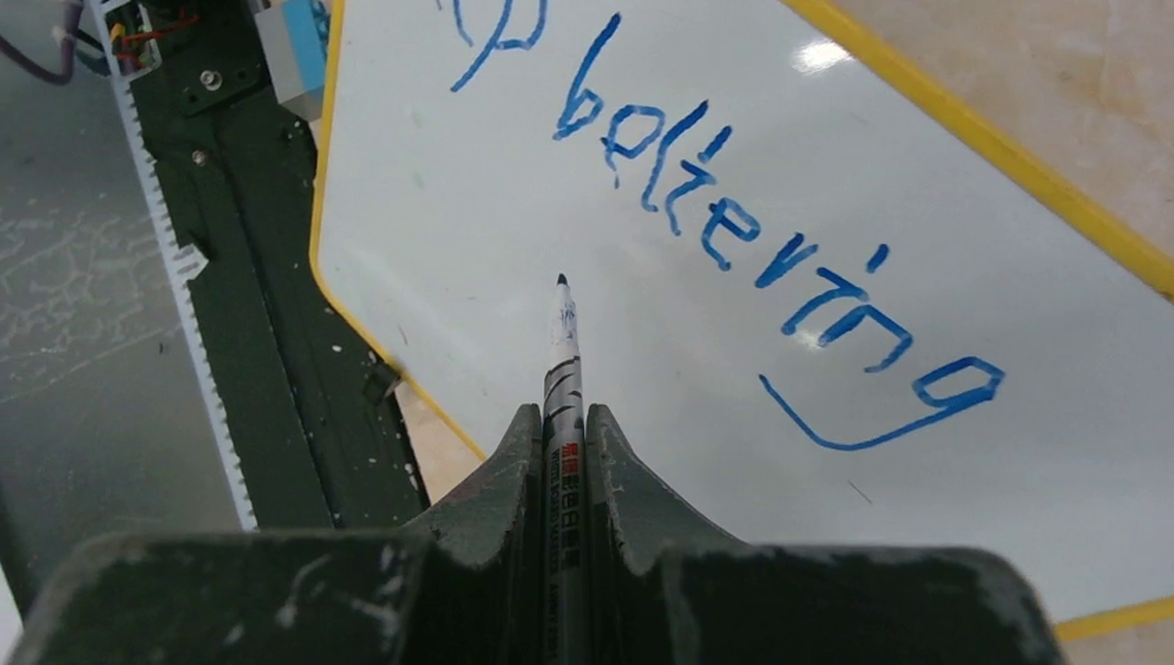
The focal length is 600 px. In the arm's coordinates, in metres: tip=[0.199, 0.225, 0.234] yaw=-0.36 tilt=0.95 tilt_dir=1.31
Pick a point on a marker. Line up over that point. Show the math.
Marker: at (555, 481)
Spot straight below the gripper: (625, 397)
Gap right in the image ≈ 0.006 m, ignoring height (the point only appears left of the landing spot because of the viewpoint)
Gap up in the image ≈ -0.006 m
Image right, in the arm's axes = (cos(yaw), sin(yaw)) = (cos(-0.36), sin(-0.36)) = (0.936, -0.352)
Image up, in the arm's axes = (-sin(yaw), cos(yaw)) = (0.352, 0.936)
Move = gap right · image right + gap up · image up = 0.006 · (0.936, -0.352) + (-0.006) · (0.352, 0.936) = (0.004, -0.008) m
New position = tip + move = (0.199, 0.225) + (0.004, -0.008) = (0.203, 0.217) m
Distance to move = √(0.004² + (-0.008)²) = 0.009 m
Lined up before moving (within 0.02 m)? 0.009 < 0.02, so yes
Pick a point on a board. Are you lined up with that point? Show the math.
Board: at (878, 353)
Spot straight below the gripper: (625, 397)
Gap right in the image ≈ 0.092 m
Gap up in the image ≈ 0.019 m
Image right, in the arm's axes = (cos(yaw), sin(yaw)) = (cos(-0.36), sin(-0.36)) = (0.936, -0.352)
Image up, in the arm's axes = (-sin(yaw), cos(yaw)) = (0.352, 0.936)
Move = gap right · image right + gap up · image up = 0.092 · (0.936, -0.352) + 0.019 · (0.352, 0.936) = (0.093, -0.015) m
New position = tip + move = (0.199, 0.225) + (0.093, -0.015) = (0.292, 0.210) m
Distance to move = √(0.093² + (-0.015)²) = 0.094 m
Lined up (within 0.02 m)? 0.094 ≥ 0.02, so no
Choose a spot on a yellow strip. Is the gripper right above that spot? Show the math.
Yellow strip: at (463, 435)
Spot straight below the gripper: (625, 397)
Gap right in the image ≈ -0.090 m
Gap up in the image ≈ -0.022 m
Image right, in the arm's axes = (cos(yaw), sin(yaw)) = (cos(-0.36), sin(-0.36)) = (0.936, -0.352)
Image up, in the arm's axes = (-sin(yaw), cos(yaw)) = (0.352, 0.936)
Move = gap right · image right + gap up · image up = -0.090 · (0.936, -0.352) + (-0.022) · (0.352, 0.936) = (-0.092, 0.011) m
New position = tip + move = (0.199, 0.225) + (-0.092, 0.011) = (0.107, 0.236) m
Distance to move = √((-0.092)² + 0.011²) = 0.093 m
Lined up (within 0.02 m)? 0.093 ≥ 0.02, so no
